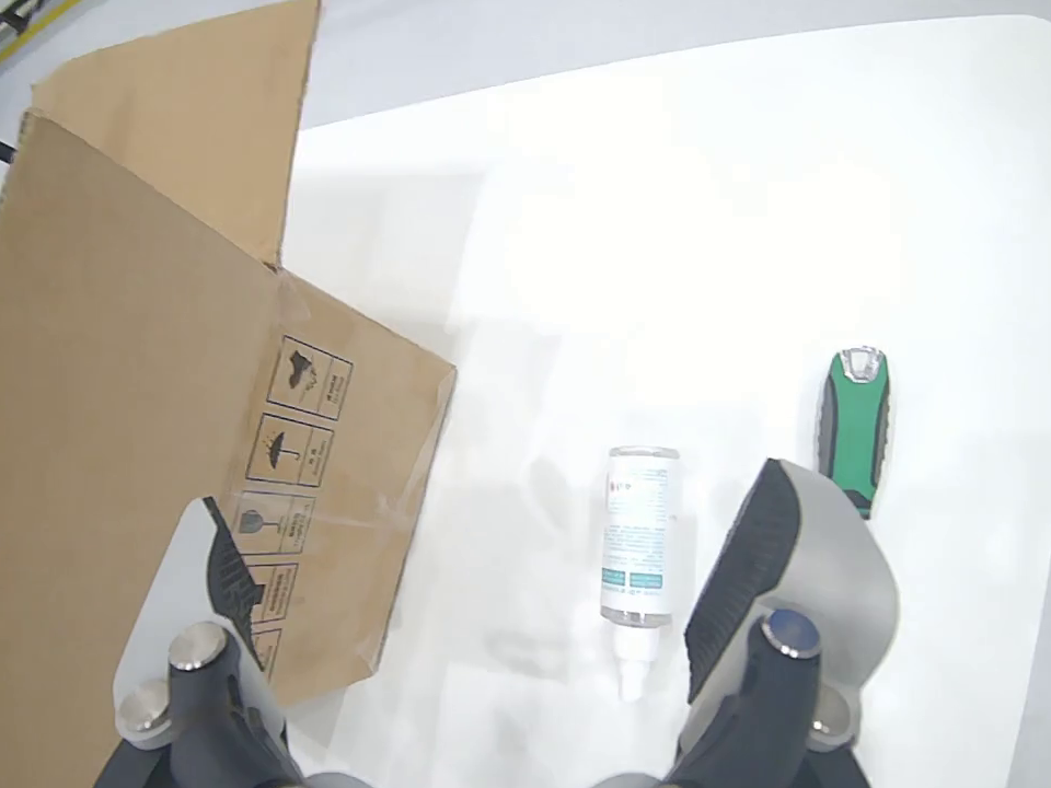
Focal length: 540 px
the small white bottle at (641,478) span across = 40 mm
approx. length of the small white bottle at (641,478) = 146 mm
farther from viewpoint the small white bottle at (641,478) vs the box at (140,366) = The small white bottle
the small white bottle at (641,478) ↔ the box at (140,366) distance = 243 mm
